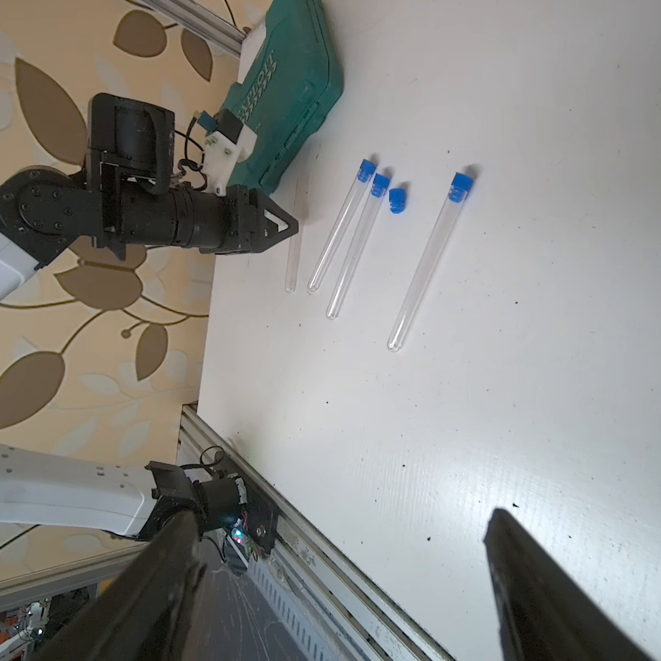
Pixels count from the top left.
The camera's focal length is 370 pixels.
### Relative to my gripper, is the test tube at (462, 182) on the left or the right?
right

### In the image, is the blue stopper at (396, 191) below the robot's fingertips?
Nope

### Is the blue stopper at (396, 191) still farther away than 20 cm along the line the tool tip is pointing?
Yep

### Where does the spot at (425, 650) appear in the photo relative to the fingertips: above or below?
Below

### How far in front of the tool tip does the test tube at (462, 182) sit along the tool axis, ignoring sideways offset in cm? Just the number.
26.5

